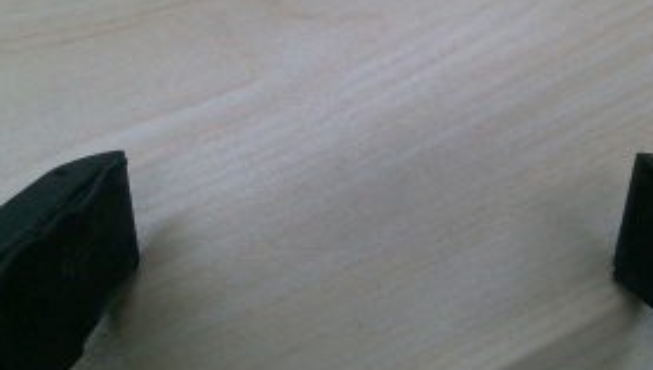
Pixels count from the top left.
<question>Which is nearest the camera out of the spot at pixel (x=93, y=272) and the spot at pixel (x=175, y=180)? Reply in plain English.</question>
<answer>The spot at pixel (x=93, y=272), I think.</answer>
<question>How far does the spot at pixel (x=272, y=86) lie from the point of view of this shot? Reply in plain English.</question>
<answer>It's roughly 5 inches from the lens.</answer>
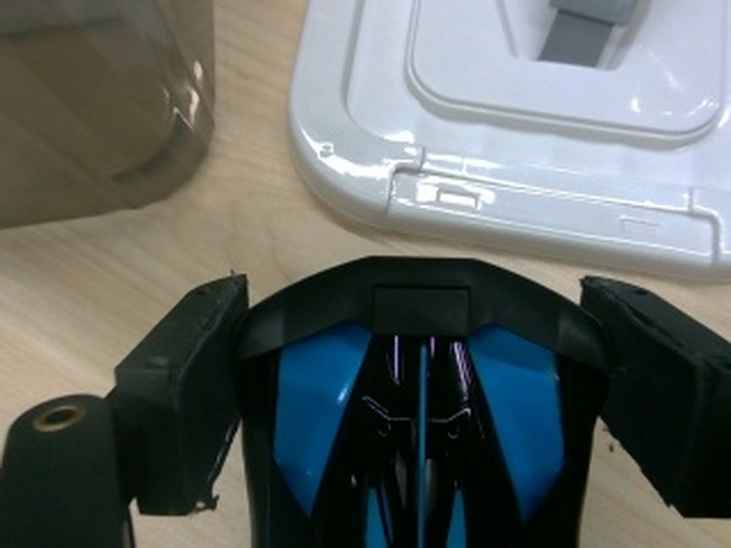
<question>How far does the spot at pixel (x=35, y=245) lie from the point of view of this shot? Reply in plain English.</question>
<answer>It's roughly 6 inches from the lens.</answer>
